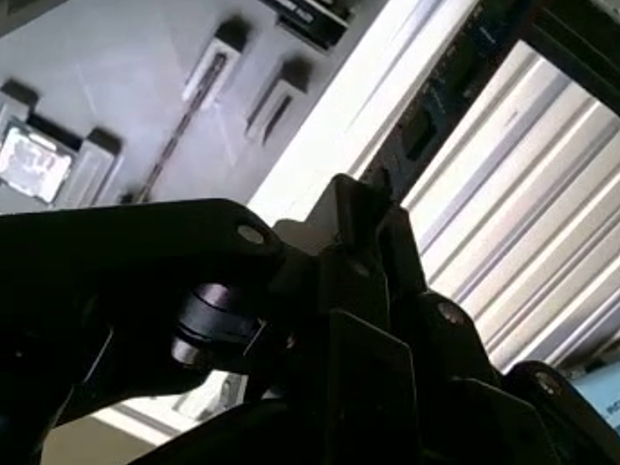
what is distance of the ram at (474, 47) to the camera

14.8 centimetres

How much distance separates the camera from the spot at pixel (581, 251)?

40.9 centimetres

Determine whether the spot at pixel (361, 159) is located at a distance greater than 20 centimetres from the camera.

yes

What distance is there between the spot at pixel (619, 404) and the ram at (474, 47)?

33.5 centimetres

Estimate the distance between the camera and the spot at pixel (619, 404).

41.3 centimetres

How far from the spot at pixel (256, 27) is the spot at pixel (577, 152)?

18.1 centimetres

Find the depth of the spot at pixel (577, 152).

38.0 centimetres

